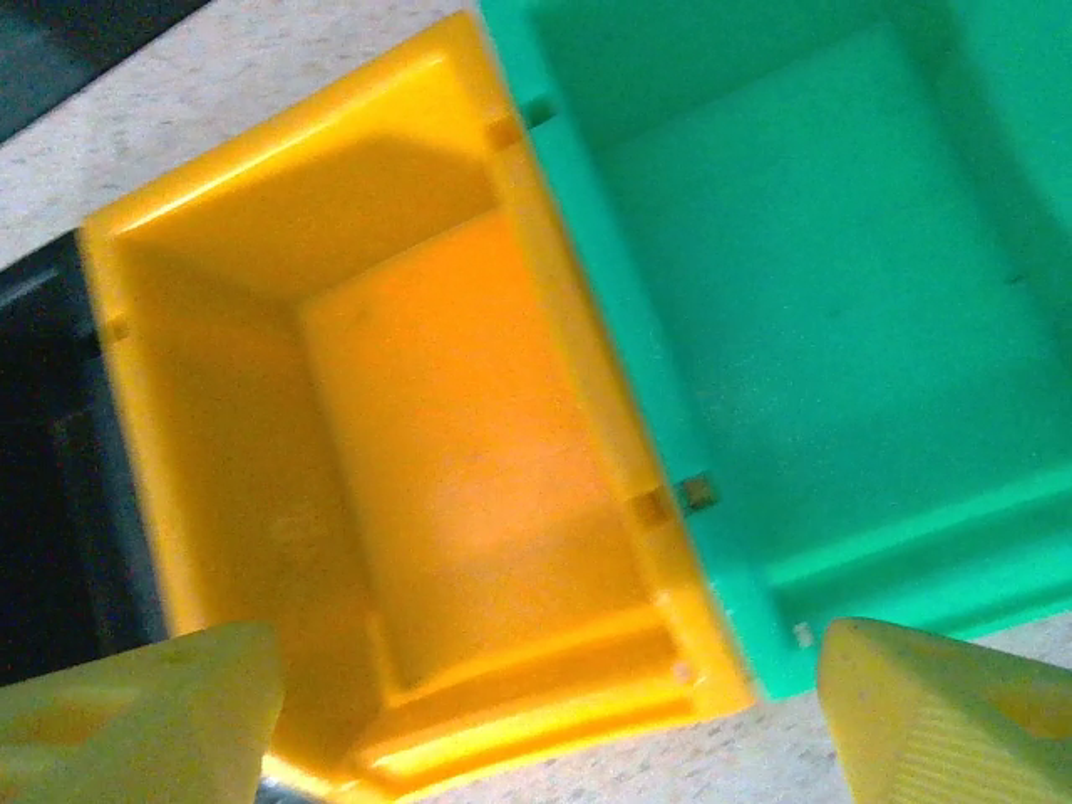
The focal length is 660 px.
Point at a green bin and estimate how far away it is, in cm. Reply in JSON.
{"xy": [804, 285], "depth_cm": 20.0}
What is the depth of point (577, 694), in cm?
16.6
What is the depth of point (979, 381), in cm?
18.6
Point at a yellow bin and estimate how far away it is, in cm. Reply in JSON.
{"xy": [436, 436], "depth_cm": 22.5}
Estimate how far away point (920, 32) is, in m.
0.189
